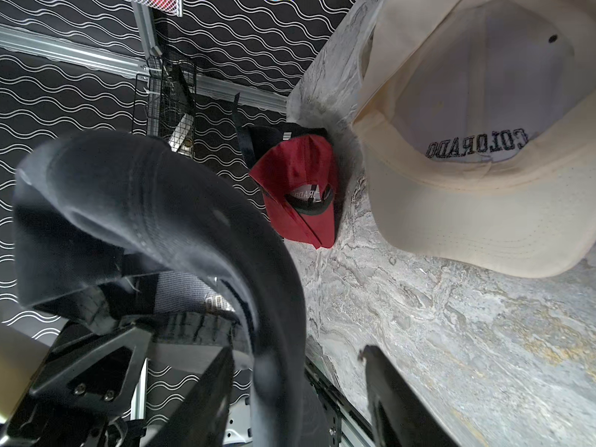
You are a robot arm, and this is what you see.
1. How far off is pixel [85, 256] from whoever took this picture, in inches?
6.2 inches
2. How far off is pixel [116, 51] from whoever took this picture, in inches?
26.4 inches
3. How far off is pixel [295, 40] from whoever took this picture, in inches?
24.3 inches
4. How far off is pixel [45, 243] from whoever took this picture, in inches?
5.8 inches
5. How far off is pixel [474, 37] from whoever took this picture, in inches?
8.8 inches
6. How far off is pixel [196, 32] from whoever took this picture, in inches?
24.1 inches
